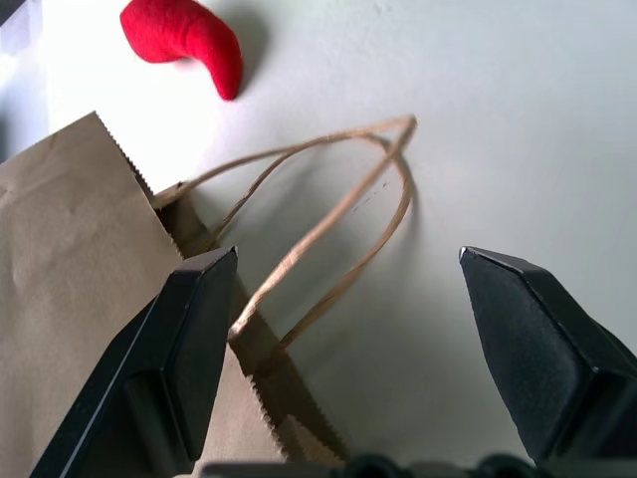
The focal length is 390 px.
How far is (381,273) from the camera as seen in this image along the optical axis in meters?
0.163

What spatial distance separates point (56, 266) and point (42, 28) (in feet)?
1.353

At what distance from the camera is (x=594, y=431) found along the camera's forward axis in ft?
0.203

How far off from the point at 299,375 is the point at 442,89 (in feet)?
0.475

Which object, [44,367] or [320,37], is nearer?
[44,367]

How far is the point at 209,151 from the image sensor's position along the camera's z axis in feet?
0.752

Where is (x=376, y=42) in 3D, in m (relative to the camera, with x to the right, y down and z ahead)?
(0.032, -0.108, 0.212)

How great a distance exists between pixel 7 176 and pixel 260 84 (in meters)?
0.137

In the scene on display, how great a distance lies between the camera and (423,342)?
0.476 feet

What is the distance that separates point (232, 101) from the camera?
0.238m

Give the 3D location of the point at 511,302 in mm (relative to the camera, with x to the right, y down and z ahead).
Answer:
(40, 13, 80)

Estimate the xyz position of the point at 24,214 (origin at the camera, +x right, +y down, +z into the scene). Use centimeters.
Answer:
(-11.7, -1.0, 15.4)

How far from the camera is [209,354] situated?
80mm

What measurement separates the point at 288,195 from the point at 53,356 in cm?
11.8

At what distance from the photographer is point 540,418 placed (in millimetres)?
70

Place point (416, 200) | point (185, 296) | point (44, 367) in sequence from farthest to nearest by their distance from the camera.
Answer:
point (416, 200) > point (44, 367) > point (185, 296)

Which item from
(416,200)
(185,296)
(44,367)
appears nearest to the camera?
(185,296)

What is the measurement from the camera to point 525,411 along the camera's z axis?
7.5 cm

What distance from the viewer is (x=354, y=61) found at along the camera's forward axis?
0.213m

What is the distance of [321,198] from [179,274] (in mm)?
118

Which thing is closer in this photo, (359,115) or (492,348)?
(492,348)

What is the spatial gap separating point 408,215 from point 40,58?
0.418 meters

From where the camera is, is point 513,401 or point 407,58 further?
point 407,58
